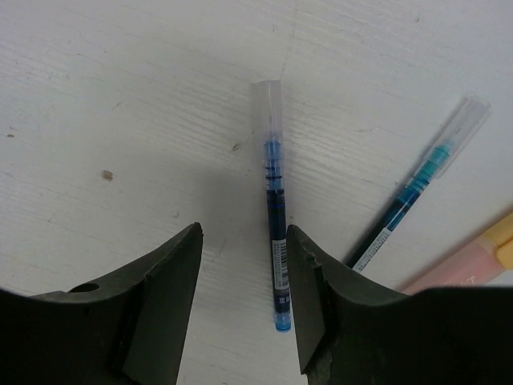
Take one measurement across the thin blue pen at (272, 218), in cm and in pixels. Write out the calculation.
Actual size ≈ 14.2 cm
Edge pixels: (266, 81), (278, 330)
Apparent size = sqrt((278 - 266)^2 + (330 - 81)^2) = 249 px
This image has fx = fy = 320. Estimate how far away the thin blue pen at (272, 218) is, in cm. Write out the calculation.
Depth = focal length * actual size / apparent size = 320 * 14.2 / 249 = 18.2 cm
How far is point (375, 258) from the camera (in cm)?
18.6
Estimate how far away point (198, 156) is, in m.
0.17
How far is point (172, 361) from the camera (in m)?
0.10
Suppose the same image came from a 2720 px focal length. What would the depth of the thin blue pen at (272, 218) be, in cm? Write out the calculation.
Depth = focal length * actual size / apparent size = 2720 * 14.2 / 249 = 155.1 cm
